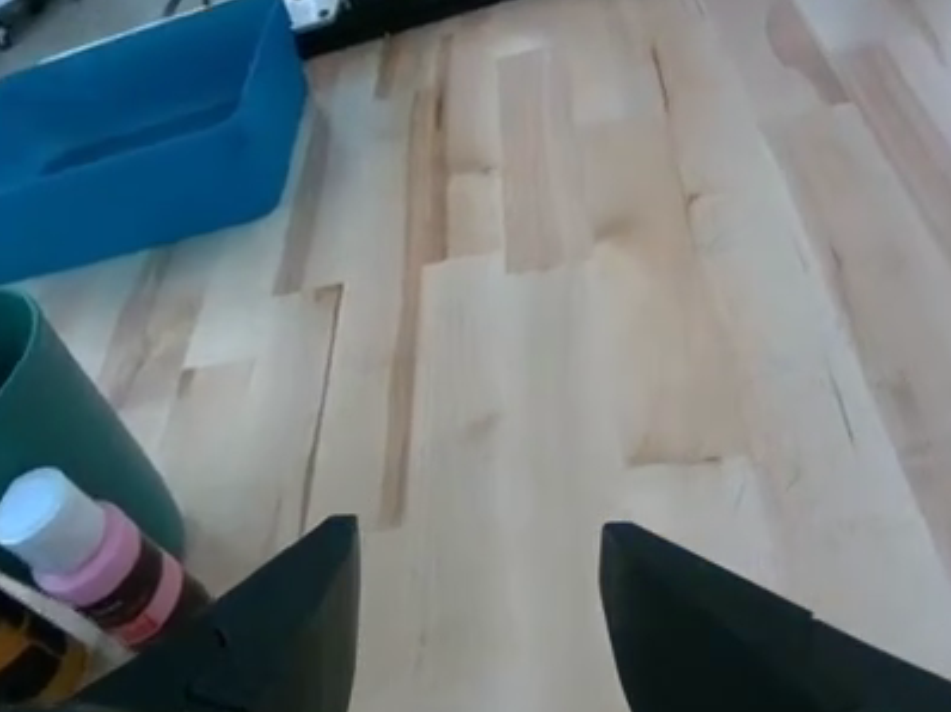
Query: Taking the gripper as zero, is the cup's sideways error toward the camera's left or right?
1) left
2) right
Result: 1
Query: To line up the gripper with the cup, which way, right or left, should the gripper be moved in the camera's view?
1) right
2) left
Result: 2
